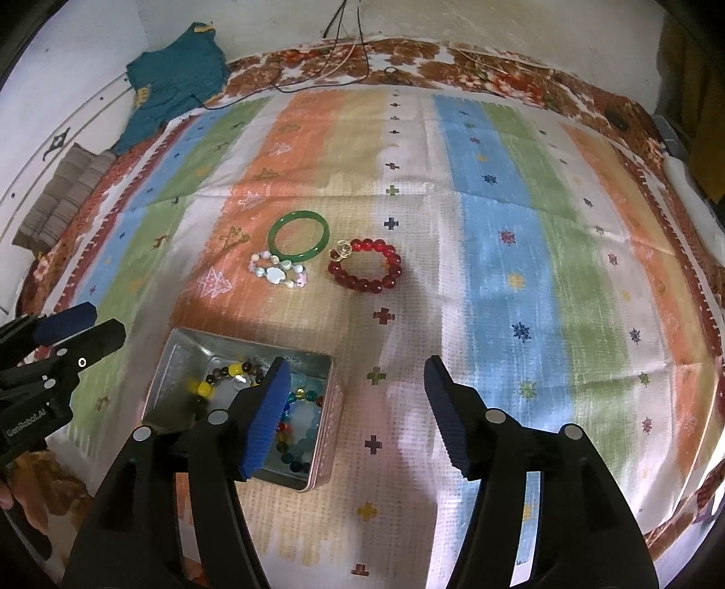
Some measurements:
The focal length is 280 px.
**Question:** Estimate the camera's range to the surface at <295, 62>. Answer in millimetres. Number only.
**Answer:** 635

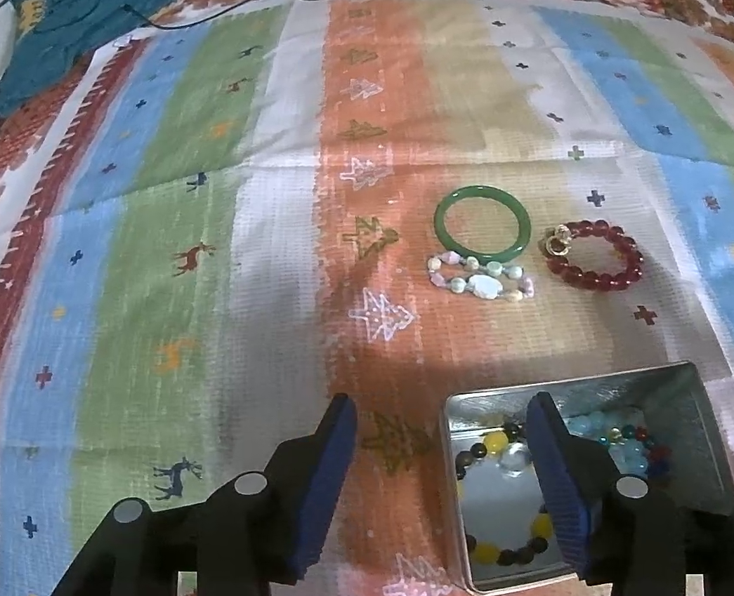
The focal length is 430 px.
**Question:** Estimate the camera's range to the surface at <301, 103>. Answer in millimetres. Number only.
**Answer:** 405

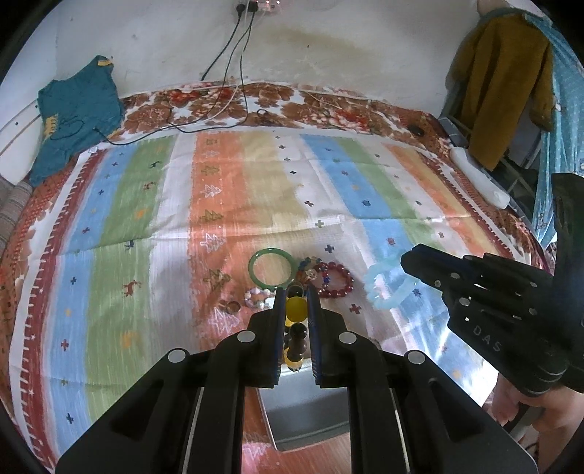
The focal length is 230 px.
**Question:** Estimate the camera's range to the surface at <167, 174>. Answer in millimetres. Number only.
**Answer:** 423

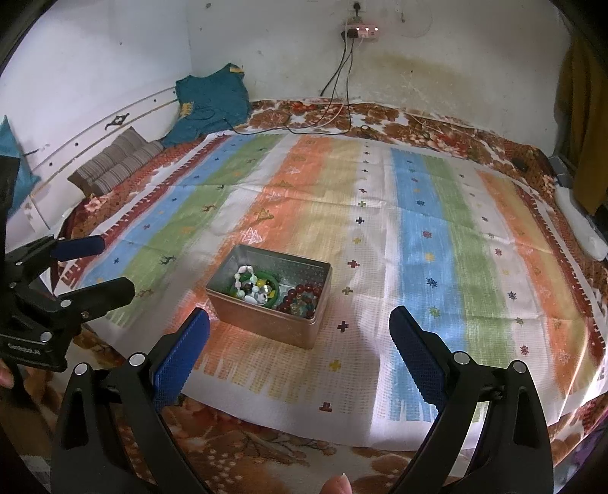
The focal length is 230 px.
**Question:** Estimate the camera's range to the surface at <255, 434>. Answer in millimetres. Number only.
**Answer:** 175

